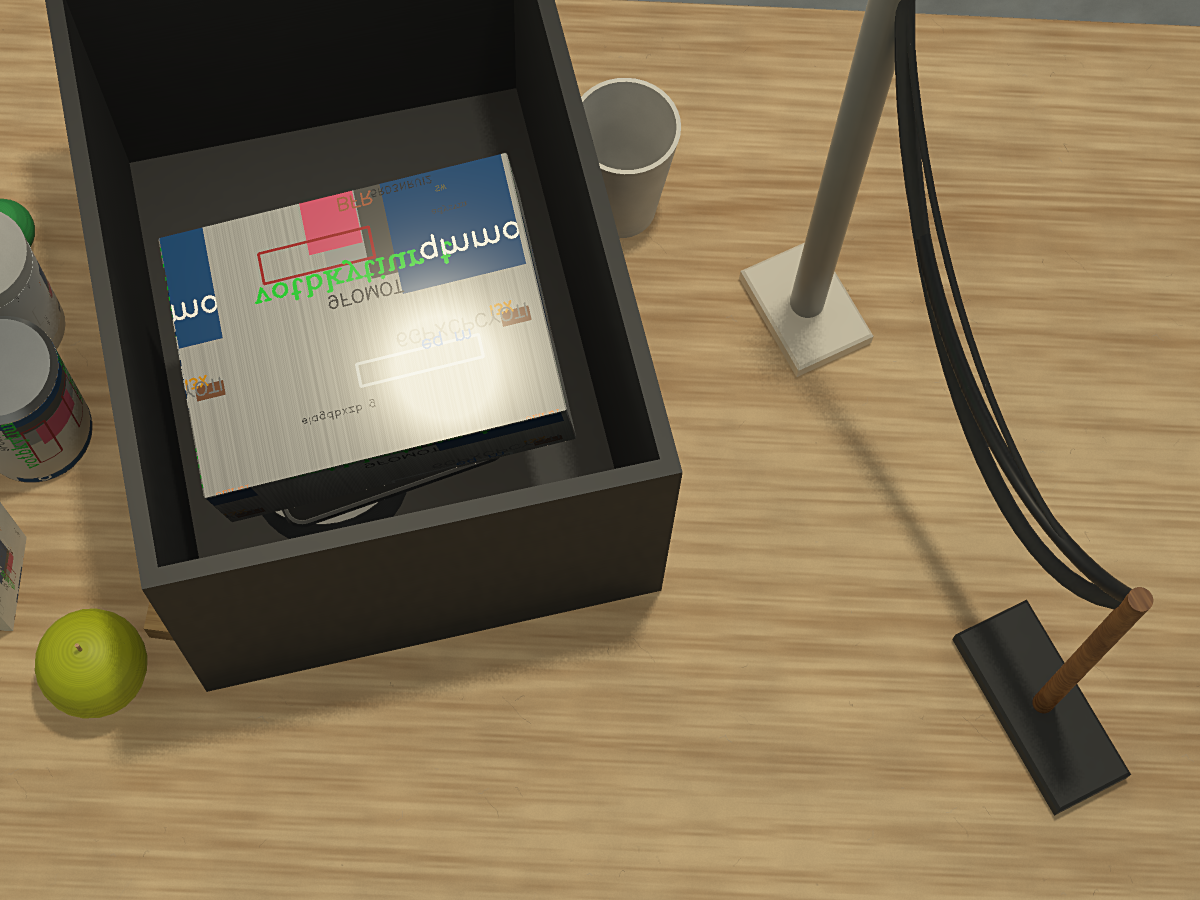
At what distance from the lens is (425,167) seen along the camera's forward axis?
1.418 m

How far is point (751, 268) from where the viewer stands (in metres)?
1.382

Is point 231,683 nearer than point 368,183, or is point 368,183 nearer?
point 231,683

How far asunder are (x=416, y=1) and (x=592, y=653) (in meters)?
0.442

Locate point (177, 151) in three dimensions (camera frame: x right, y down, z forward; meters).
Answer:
(-0.298, -0.211, 1.415)

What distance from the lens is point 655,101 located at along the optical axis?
4.365 feet

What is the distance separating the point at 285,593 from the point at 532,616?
210 mm

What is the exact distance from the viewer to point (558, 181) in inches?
51.48

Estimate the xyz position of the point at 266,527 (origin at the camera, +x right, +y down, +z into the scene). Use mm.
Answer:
(-219, 51, 1318)

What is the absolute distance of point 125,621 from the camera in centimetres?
125.1

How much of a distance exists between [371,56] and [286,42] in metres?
0.065

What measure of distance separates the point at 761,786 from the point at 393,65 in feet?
1.797

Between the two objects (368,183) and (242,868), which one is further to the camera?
(368,183)

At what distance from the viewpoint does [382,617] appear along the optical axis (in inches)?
48.12

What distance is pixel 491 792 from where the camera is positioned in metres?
1.261

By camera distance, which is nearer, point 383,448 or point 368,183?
point 383,448

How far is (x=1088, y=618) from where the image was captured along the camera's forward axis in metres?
1.312
